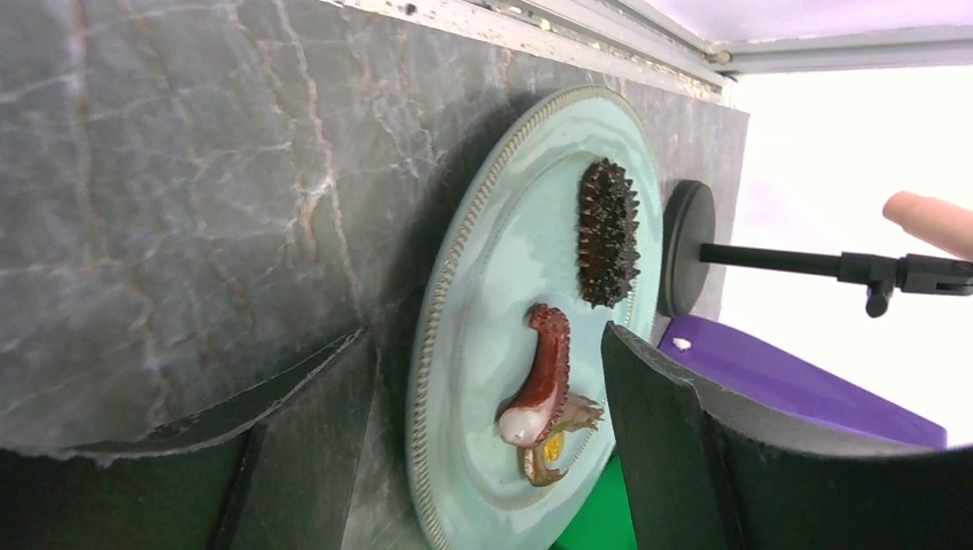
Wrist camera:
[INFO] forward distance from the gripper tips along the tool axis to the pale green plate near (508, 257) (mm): 50
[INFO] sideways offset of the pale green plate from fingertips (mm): right by 8
